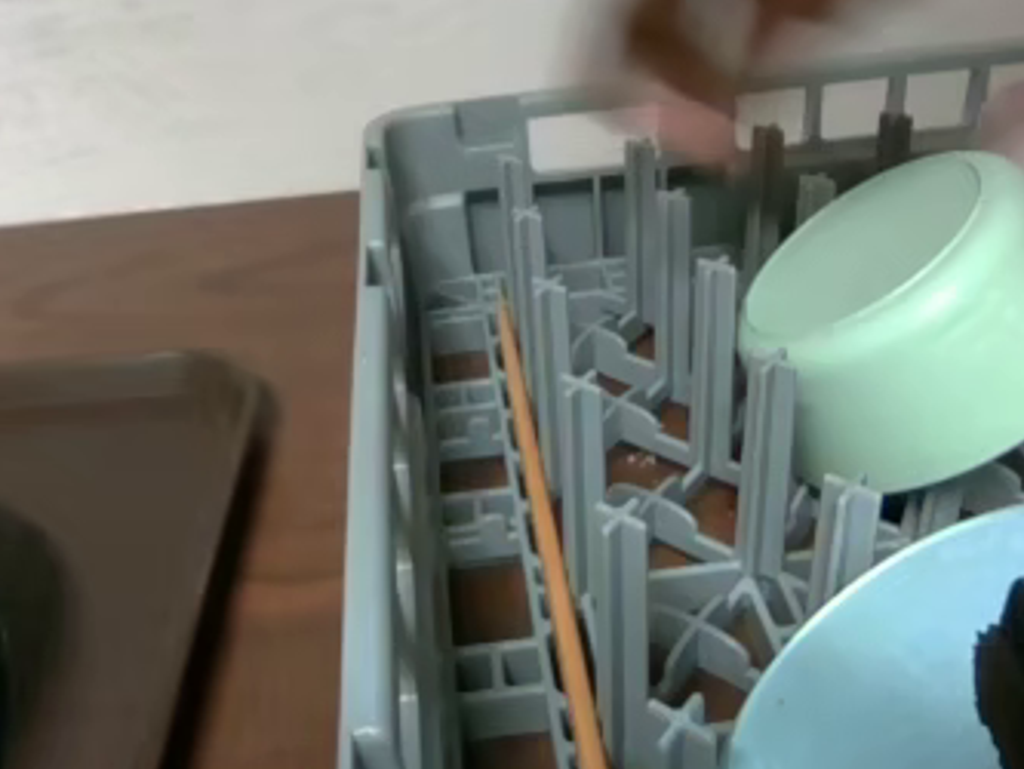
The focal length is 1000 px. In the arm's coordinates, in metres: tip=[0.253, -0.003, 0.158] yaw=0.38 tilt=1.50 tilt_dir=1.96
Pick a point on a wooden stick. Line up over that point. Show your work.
Wooden stick: at (573, 675)
Going straight down, the gripper lands: below the picture
Error right in the picture ≈ 0.008 m
Error up in the picture ≈ 0.127 m
Picture right, in the arm's axes = (cos(yaw), sin(yaw)) = (cos(0.38), sin(0.38)) = (0.929, 0.371)
Picture up, in the arm's axes = (-sin(yaw), cos(yaw)) = (-0.371, 0.929)
Move = error right * picture right + error up * picture up = 0.008 * (0.929, 0.371) + 0.127 * (-0.371, 0.929) = (-0.040, 0.121) m
Target = tip + move = (0.253, -0.003) + (-0.040, 0.121) = (0.213, 0.118) m
Length of the move = sqrt((-0.040)^2 + 0.121^2) = 0.127 m
Already lined up (within 0.02 m)? 0.127 >= 0.02, so no
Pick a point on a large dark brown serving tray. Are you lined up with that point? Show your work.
Large dark brown serving tray: at (81, 453)
Going straight down, the gripper lands: below the picture
Error right in the picture ≈ -0.191 m
Error up in the picture ≈ 0.274 m
Picture right, in the arm's axes = (cos(yaw), sin(yaw)) = (cos(0.38), sin(0.38)) = (0.929, 0.371)
Picture up, in the arm's axes = (-sin(yaw), cos(yaw)) = (-0.371, 0.929)
Move = error right * picture right + error up * picture up = -0.191 * (0.929, 0.371) + 0.274 * (-0.371, 0.929) = (-0.279, 0.184) m
Target = tip + move = (0.253, -0.003) + (-0.279, 0.184) = (-0.026, 0.181) m
Length of the move = sqrt((-0.279)^2 + 0.184^2) = 0.334 m
Lined up (within 0.02 m)? 0.334 >= 0.02, so no
